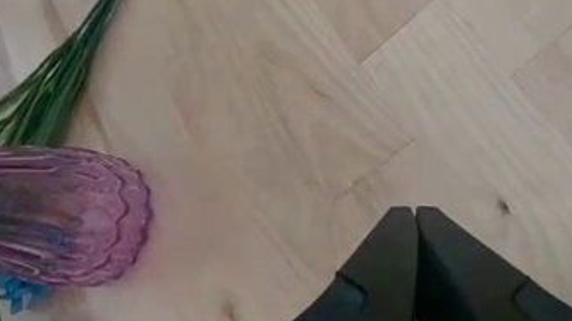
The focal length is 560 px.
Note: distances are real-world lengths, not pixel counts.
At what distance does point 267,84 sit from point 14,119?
16.4 centimetres

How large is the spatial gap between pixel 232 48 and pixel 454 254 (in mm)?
234

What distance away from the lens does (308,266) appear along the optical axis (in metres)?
0.247

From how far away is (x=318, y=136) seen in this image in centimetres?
25.8

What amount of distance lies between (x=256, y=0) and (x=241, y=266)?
137 millimetres

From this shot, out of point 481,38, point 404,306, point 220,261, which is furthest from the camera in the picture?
point 220,261

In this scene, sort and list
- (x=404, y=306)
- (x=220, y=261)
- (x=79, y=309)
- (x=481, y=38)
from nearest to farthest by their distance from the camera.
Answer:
(x=404, y=306)
(x=481, y=38)
(x=220, y=261)
(x=79, y=309)

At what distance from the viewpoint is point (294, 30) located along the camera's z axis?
0.279m

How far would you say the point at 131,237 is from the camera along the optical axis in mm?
289

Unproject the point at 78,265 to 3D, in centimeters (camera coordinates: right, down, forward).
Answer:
(-9.6, 4.9, 27.9)

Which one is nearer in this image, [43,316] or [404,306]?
[404,306]

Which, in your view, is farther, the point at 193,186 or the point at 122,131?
the point at 122,131

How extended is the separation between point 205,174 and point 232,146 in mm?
20

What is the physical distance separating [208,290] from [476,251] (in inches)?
8.11

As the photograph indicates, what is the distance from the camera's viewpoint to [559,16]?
0.692ft

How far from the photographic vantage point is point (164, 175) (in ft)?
0.990

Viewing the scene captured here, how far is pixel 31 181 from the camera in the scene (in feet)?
0.871

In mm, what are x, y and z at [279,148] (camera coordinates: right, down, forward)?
(-2, -6, 268)

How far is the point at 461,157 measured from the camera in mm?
221

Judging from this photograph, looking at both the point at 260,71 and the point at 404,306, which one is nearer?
the point at 404,306

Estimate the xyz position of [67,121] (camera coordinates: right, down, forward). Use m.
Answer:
(-0.128, -0.024, 0.350)

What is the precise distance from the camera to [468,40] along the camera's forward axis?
22.9 centimetres
